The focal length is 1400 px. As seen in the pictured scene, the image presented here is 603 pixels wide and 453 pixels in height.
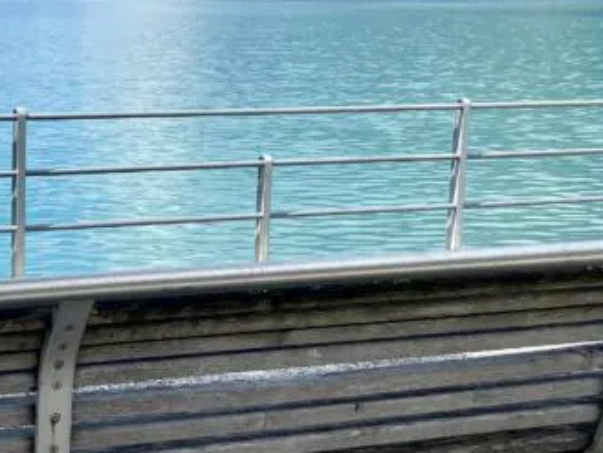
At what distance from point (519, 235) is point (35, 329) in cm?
1909

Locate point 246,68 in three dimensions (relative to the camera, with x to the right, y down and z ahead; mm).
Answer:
(-2451, -6948, 62321)

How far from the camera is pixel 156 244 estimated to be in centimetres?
2078

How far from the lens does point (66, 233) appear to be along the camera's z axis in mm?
22297

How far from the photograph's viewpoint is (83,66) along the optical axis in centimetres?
6320

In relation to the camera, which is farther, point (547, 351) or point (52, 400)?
point (547, 351)

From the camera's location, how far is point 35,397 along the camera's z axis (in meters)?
2.94

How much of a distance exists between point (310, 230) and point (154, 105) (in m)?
21.0

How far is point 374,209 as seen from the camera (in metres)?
11.4

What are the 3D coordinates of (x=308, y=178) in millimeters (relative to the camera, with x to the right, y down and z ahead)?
(120, -959, 28645)

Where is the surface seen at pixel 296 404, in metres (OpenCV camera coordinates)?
(-0.02, 0.41, 3.31)

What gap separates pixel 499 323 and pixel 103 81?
5170cm

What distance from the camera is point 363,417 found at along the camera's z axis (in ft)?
11.2

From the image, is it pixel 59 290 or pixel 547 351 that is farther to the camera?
pixel 547 351

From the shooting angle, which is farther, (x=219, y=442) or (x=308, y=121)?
(x=308, y=121)

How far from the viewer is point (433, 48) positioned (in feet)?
266

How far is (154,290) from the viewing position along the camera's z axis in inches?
111

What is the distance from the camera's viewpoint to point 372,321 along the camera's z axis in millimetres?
3220

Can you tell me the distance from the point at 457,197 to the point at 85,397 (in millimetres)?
8670

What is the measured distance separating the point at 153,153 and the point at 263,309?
1068 inches

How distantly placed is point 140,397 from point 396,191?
24009 millimetres

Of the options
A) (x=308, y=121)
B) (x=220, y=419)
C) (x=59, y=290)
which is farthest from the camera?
(x=308, y=121)

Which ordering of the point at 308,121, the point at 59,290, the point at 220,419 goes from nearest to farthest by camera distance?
1. the point at 59,290
2. the point at 220,419
3. the point at 308,121
